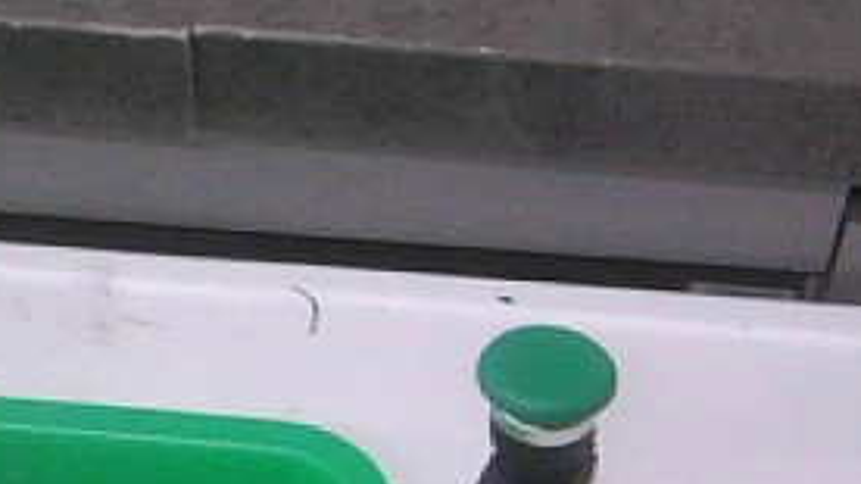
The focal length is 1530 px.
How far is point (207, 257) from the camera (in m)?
0.578
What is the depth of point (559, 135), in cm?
51.6
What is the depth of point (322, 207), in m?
0.562
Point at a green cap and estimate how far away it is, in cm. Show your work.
Location: (547, 376)
Edges: (478, 377), (616, 377)
Apparent size = 616 - 478 = 138 px
Actual size ~ 3.7 cm
Distance = focal length * actual size / apparent size = 1530 * 3.7 / 138 = 41.0 cm
